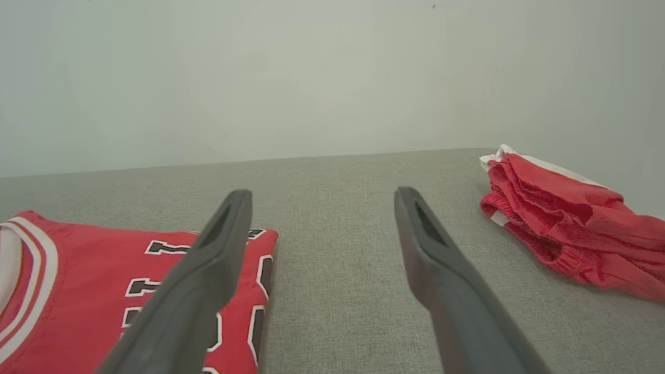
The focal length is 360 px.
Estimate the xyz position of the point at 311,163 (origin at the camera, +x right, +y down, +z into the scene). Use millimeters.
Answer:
(-29, -32, 490)

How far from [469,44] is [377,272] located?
0.51 metres

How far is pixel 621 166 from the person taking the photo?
75.2 cm

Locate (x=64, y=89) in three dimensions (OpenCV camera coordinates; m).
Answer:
(-0.475, -0.173, 0.631)

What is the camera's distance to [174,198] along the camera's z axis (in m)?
0.41

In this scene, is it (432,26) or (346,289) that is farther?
(432,26)

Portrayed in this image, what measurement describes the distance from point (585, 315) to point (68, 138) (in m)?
0.81

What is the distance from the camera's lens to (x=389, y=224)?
0.34 m

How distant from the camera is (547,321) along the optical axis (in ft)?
0.81

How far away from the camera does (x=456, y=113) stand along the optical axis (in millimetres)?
686

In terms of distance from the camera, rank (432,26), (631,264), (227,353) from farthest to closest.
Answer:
(432,26)
(631,264)
(227,353)

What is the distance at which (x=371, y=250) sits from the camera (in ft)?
1.02

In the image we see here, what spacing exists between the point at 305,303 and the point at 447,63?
53.9 cm

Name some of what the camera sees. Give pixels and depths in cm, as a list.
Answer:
- jersey [86,286]: 23.7 cm

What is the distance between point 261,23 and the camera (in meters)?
0.60

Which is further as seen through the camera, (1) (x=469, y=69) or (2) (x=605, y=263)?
(1) (x=469, y=69)

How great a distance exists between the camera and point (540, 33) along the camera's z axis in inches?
24.84

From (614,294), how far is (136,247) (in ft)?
1.17
